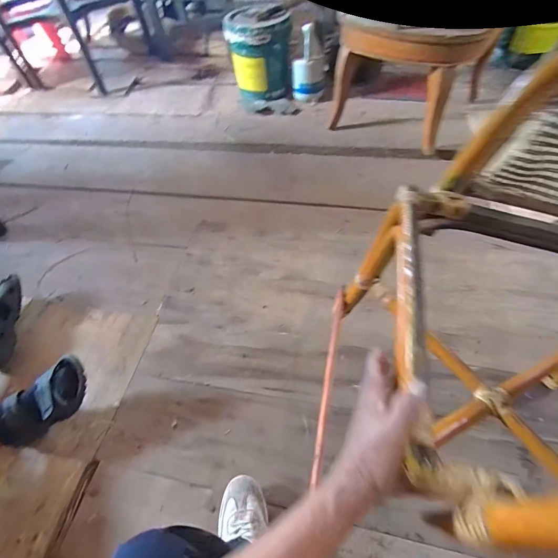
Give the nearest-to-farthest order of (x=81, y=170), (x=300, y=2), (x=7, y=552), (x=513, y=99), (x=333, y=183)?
(x=513, y=99)
(x=7, y=552)
(x=333, y=183)
(x=81, y=170)
(x=300, y=2)

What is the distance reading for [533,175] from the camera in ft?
1.78

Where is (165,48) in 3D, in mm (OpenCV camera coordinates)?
(-733, -1487, 2232)

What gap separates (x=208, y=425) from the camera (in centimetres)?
84.1

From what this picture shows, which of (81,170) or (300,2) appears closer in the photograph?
(81,170)

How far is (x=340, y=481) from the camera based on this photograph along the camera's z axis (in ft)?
0.98

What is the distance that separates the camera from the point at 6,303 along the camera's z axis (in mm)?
980

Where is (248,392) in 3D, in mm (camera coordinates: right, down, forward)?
(-78, 289, 882)

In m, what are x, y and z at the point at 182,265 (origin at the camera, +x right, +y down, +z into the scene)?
(-0.319, -0.046, 1.141)

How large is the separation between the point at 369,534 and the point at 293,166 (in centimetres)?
122.8

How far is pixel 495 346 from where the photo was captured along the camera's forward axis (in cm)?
86.3

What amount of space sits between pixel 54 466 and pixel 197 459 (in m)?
0.33

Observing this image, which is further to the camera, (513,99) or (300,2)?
(300,2)

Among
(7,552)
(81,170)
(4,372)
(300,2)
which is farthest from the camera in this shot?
(300,2)

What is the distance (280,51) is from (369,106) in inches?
18.74

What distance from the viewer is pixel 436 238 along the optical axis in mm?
1182

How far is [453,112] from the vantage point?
1.54 meters

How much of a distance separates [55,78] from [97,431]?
212.4 cm

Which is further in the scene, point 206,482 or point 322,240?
point 322,240

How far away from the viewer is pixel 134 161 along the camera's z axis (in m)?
1.52

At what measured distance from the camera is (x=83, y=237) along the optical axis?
127.0 cm

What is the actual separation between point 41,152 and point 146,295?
1092 millimetres

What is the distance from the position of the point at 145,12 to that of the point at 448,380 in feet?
8.44
